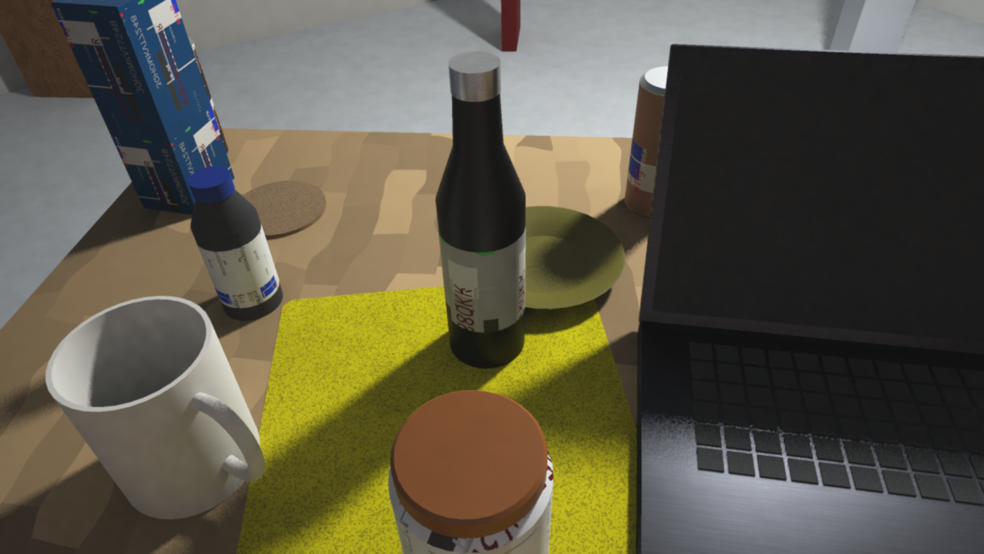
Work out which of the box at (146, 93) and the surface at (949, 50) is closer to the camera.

The box at (146, 93), it seems.

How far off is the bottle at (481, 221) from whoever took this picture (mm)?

Depth: 421 mm.

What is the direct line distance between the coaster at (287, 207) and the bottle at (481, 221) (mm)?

Close to 325 mm.

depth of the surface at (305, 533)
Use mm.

It's 416 mm away.

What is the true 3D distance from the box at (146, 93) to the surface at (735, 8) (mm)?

2637 mm

